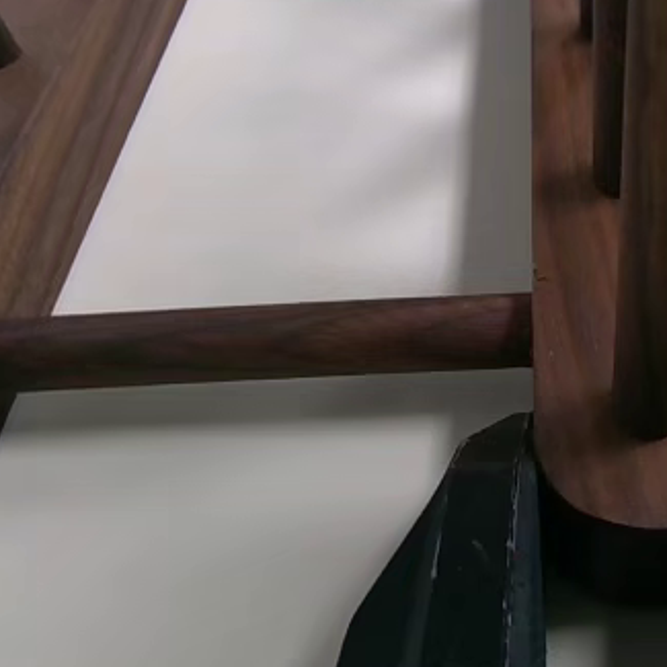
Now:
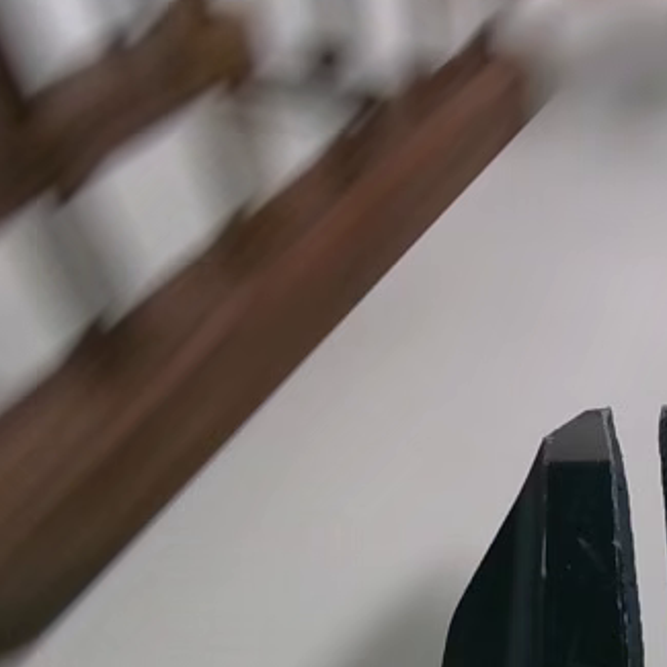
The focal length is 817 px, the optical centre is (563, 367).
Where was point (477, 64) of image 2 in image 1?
out of view
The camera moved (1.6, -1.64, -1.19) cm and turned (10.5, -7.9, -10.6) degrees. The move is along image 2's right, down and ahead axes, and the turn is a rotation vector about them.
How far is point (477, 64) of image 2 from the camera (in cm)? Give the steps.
In image 1: out of view, so can't triangulate
Depth by eye ≈ 22.3 cm
